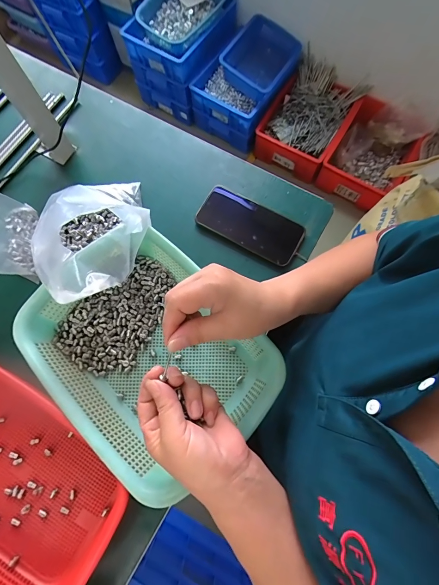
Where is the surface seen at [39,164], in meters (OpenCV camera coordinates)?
(-0.306, -0.218, 0.515)

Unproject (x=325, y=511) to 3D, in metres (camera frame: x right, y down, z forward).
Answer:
(0.080, 0.166, 0.229)

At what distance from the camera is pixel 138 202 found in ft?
1.571

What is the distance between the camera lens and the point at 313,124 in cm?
124.8

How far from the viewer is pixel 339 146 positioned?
4.140ft

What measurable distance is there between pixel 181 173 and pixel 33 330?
1.082 feet

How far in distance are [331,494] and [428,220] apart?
0.889 feet

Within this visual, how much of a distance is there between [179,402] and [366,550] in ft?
0.559

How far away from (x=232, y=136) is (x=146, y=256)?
1.218 metres

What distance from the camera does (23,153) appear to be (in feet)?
1.697

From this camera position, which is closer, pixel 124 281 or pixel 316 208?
pixel 124 281

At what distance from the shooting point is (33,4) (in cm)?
144.4

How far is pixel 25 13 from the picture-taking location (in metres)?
1.519

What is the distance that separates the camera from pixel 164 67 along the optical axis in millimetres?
1293

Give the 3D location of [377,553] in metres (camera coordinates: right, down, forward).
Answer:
(0.098, 0.162, 0.187)

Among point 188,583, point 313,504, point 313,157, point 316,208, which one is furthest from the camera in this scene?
point 313,157

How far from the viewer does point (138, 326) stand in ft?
1.377

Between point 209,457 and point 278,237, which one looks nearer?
point 209,457

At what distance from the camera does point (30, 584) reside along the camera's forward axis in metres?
0.350

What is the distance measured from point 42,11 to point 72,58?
0.245m

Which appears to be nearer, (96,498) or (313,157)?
(96,498)

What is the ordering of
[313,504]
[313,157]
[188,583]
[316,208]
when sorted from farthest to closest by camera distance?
[313,157], [188,583], [316,208], [313,504]

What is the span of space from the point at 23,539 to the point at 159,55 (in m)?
1.547
